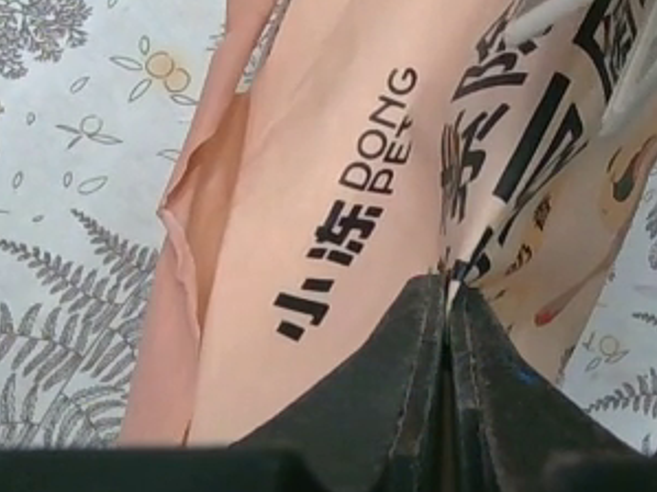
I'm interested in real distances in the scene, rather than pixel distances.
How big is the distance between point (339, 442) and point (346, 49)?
134 millimetres

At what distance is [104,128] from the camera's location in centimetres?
30.9

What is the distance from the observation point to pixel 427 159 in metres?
0.178

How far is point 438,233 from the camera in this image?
16.5cm

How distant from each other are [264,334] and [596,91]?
0.254 feet

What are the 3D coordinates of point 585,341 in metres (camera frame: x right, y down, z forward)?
(0.097, 0.036, 0.317)

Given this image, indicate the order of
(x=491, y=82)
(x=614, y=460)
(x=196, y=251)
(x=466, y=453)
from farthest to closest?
(x=196, y=251)
(x=491, y=82)
(x=466, y=453)
(x=614, y=460)

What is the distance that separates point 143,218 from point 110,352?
46 mm

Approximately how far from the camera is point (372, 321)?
0.543ft

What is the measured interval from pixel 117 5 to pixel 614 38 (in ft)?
0.698

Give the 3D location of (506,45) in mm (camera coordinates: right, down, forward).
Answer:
(31, -35, 145)

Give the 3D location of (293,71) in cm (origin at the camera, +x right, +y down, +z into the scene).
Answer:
(-0.8, -4.2, 20.9)

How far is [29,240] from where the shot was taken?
302mm

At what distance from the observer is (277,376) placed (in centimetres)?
16.3

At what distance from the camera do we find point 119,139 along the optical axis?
0.309 metres

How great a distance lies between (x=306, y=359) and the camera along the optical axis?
165 mm

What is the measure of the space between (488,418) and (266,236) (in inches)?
4.03

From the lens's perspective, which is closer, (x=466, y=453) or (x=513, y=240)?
(x=466, y=453)

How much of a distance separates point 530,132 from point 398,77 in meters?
0.054

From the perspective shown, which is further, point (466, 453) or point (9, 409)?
point (9, 409)

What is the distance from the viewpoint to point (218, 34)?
31.7 cm

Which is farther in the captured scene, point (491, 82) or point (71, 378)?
point (71, 378)

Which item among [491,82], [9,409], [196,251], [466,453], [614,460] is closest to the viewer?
[614,460]
